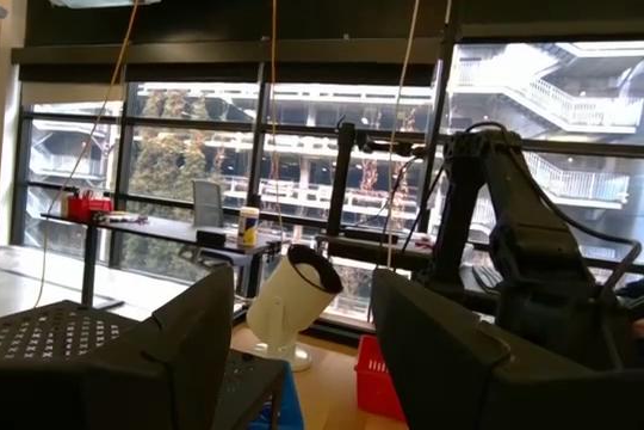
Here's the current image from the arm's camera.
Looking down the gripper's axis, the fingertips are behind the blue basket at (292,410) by 22 cm.
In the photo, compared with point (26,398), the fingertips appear higher.
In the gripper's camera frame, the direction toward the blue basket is down.
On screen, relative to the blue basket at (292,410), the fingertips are higher.
